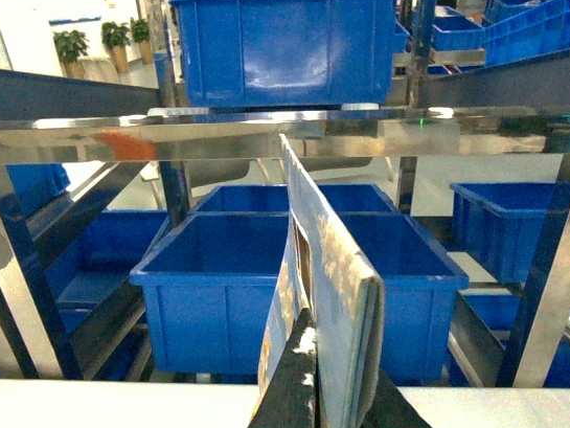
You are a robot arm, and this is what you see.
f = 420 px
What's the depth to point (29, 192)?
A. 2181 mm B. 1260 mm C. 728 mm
C

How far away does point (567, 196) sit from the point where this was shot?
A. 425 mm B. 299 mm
A

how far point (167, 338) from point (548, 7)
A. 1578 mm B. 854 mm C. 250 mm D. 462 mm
B

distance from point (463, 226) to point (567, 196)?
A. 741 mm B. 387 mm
A

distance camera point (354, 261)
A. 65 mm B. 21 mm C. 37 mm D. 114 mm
A

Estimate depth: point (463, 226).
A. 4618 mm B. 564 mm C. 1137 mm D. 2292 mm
C

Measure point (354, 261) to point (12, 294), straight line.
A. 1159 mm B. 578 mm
B

